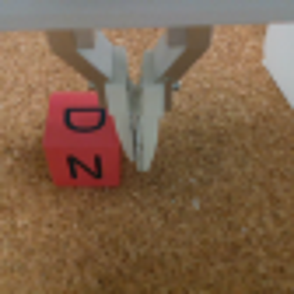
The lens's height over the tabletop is 6.8 inches.
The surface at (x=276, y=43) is 1.0 inches above the tabletop.
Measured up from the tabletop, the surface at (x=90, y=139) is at 1.4 inches.
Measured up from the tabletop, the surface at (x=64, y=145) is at 1.4 inches.
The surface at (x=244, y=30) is 0.0 inches above the tabletop.
